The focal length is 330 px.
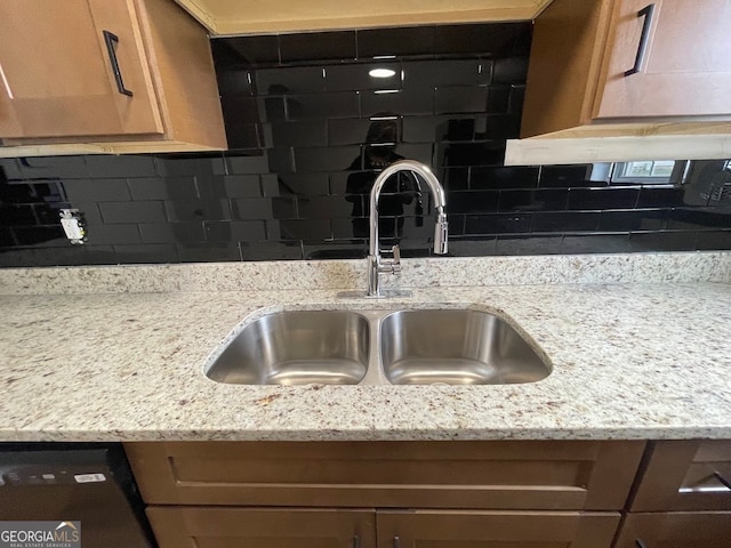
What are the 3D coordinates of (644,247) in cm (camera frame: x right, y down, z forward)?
(94, -9, 109)

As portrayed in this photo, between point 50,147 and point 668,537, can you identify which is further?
point 50,147

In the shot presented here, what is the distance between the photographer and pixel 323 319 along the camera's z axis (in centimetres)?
106

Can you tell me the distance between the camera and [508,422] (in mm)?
554

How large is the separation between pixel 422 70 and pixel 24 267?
1.52m

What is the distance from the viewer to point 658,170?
1019mm

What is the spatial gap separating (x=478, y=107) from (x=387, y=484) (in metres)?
1.02

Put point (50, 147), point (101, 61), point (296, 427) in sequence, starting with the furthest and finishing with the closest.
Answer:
point (50, 147), point (101, 61), point (296, 427)

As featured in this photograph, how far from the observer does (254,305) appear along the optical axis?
1049 mm

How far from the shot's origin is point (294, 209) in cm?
109

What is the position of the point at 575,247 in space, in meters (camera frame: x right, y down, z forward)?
(0.71, -0.09, 1.11)

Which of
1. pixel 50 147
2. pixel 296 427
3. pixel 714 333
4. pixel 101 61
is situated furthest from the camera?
pixel 50 147

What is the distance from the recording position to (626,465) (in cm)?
59

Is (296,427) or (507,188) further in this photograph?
(507,188)

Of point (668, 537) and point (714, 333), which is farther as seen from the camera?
point (714, 333)

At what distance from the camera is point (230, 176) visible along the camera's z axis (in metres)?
1.07

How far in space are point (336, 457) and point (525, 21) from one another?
47.1 inches

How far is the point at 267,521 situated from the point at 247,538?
0.27 ft

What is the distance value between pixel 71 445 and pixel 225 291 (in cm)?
61

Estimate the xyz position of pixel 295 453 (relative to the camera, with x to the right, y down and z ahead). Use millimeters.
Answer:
(-131, 336, 608)

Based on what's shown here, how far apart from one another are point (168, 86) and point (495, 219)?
978mm

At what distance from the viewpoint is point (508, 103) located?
977 millimetres

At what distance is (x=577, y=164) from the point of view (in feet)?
3.35
